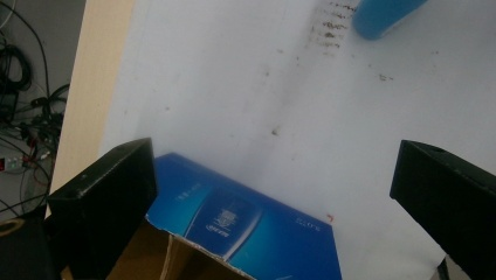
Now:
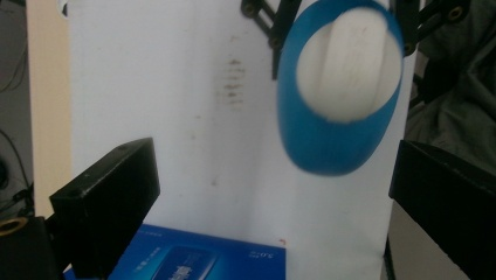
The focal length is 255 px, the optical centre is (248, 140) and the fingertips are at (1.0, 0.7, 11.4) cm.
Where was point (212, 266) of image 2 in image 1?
[258, 221]
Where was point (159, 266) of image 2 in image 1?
[202, 203]
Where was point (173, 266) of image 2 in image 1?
[218, 207]
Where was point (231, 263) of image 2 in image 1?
[276, 224]
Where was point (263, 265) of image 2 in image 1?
[309, 236]
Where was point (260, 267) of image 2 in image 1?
[306, 238]
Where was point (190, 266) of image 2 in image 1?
[235, 213]
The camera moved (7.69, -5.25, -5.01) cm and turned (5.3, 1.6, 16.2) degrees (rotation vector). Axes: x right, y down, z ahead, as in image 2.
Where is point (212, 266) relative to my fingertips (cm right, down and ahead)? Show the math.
In image 1: (258, 221)
Lens distortion: small
Without the rotation = (258, 221) rotated by (-5.3, -1.6, -16.2) degrees = (277, 242)
Disparity in x = 277 - 212 = 65 px
Pixels from centre = 277 - 248 = 29 px
Depth = (focal length * move right - pixels from centre * move ahead) / disparity = (255 * 7.69 - 29 * (-5.01)) / 65 = (1960.95 - (-145.29)) / 65 = 2106.24 / 65 = 32.4 cm
Right of the camera: about -4.6 cm
Down from the camera: about 16.3 cm
Offset = (right, down, depth) - fingertips = (-4.6, 16.3, 32.4) - (1.0, 0.7, 11.4) = (-5.6, 15.6, 21.0) cm
Is that point where the fingertips would close? no
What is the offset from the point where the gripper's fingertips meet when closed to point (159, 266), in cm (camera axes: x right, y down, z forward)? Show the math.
In image 1: (202, 203)
Lens distortion: small
Without the rotation = (202, 203) rotated by (-5.3, -1.6, -16.2) degrees = (217, 241)
Disparity in x = 217 - 159 = 58 px
Pixels from centre = 217 - 248 = -31 px
Depth = (focal length * move right - pixels from centre * move ahead) / disparity = (255 * 7.69 - (-31) * (-5.01)) / 58 = (1960.95 - 155.31) / 58 = 1805.64 / 58 = 31.1 cm
Right of the camera: about -10.9 cm
Down from the camera: about 15.7 cm
Offset = (right, down, depth) - fingertips = (-10.9, 15.7, 31.1) - (1.0, 0.7, 11.4) = (-11.9, 15.0, 19.7) cm
Is that point where the fingertips would close? no
